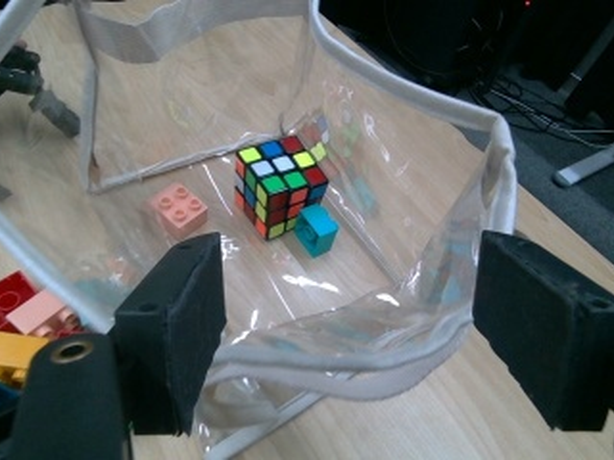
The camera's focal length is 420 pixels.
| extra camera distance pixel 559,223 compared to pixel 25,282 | 17.0 centimetres |
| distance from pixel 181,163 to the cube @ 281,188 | 12.3 centimetres |
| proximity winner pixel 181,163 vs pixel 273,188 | Pixel 273,188 |
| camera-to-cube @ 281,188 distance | 32.1 centimetres |
